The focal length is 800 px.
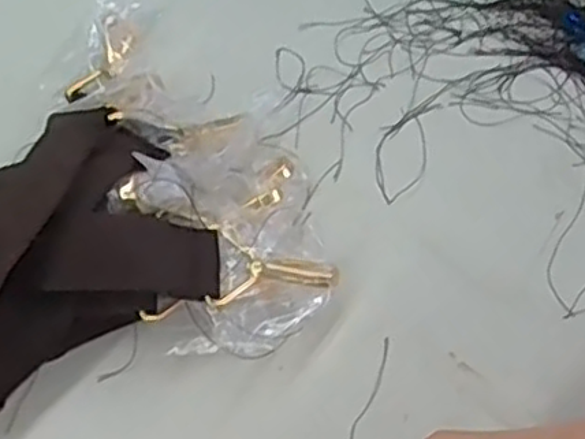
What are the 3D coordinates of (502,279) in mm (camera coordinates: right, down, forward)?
(107, 30, 398)

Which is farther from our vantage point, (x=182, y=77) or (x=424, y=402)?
(x=182, y=77)

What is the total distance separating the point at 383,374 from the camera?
377mm

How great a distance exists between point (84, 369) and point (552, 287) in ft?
0.756

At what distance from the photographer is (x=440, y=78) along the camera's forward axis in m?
0.466

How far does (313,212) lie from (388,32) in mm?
131

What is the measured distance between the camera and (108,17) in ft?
1.526

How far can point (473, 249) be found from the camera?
0.409m

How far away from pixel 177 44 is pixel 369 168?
0.139 metres

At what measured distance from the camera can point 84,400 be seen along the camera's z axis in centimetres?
38.4

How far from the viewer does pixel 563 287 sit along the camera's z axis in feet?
1.285

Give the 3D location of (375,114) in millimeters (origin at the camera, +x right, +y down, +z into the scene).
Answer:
(47, -59, 453)

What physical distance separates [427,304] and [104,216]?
0.155 m

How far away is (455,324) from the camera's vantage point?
1.264ft

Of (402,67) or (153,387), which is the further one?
(402,67)

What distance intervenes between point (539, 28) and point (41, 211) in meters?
0.302

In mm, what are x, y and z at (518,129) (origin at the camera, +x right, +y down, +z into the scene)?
(127, -51, 444)

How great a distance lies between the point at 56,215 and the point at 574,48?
304 millimetres

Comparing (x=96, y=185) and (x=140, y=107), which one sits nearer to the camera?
(x=96, y=185)

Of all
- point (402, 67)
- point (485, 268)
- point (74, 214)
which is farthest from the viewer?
point (402, 67)

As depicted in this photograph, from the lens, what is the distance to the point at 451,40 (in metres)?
0.481

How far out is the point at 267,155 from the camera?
0.434 metres

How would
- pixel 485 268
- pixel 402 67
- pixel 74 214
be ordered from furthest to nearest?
pixel 402 67 → pixel 485 268 → pixel 74 214
